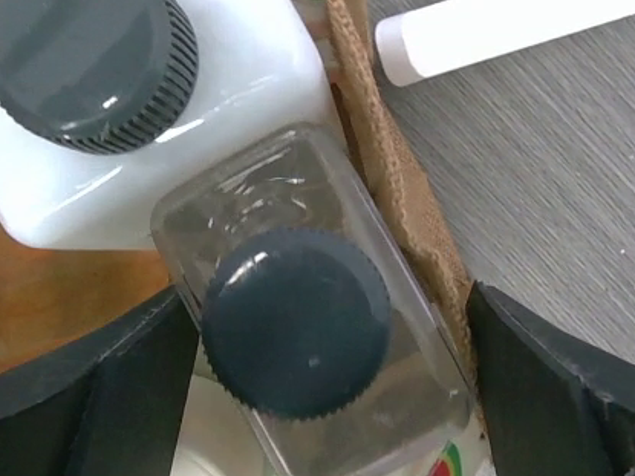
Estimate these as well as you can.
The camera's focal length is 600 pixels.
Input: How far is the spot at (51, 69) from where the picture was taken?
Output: 0.104 metres
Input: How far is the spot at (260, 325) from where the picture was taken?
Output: 0.092 metres
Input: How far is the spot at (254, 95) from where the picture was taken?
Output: 0.116 metres
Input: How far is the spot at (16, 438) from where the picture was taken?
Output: 0.071 metres
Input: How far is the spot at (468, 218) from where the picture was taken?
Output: 0.287 metres
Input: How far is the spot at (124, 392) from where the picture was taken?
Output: 0.103 metres
